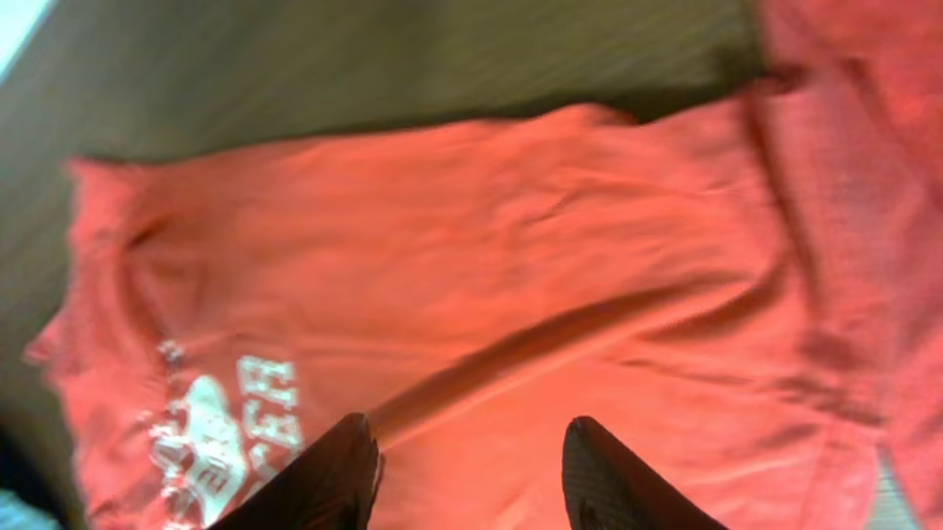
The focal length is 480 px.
Relative to the jaws, the side-to-side position of the T-shirt @ (482, 278) is 0.3 inches to the right.
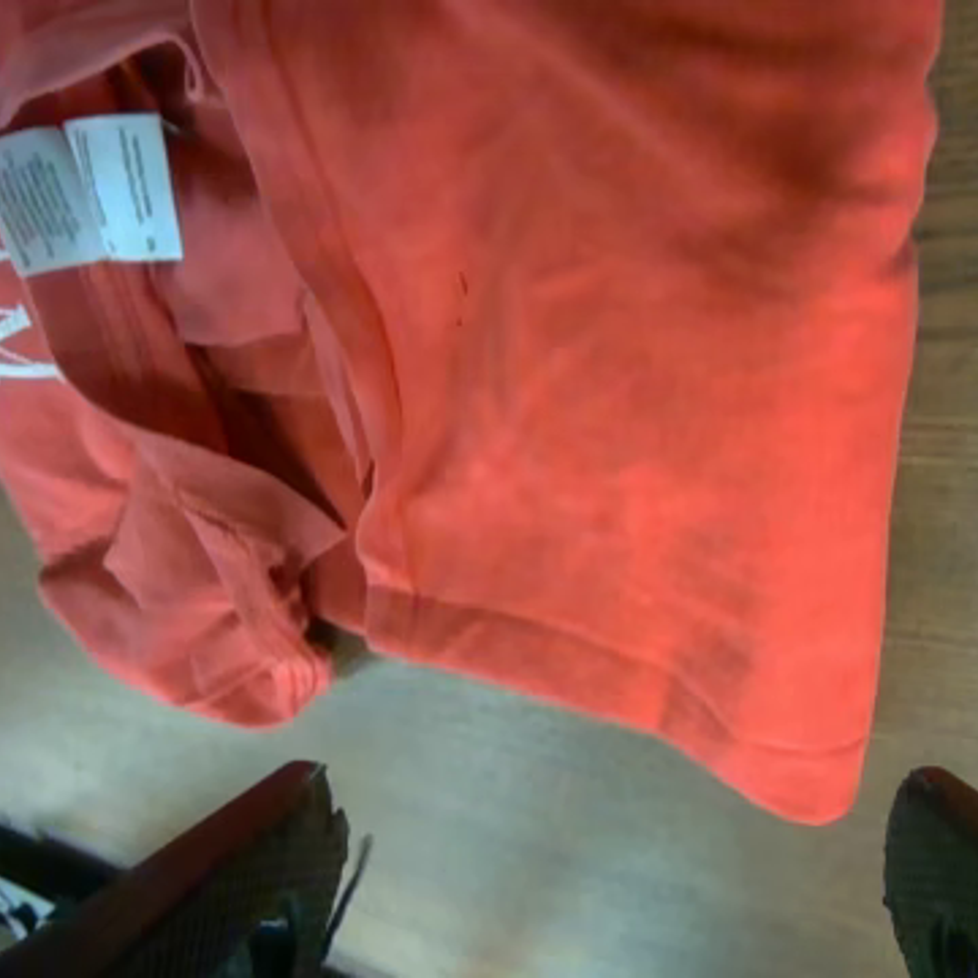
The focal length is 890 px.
Relative to the jaws, the side-to-side position of the T-shirt @ (476, 419) is 1.3 inches to the left.
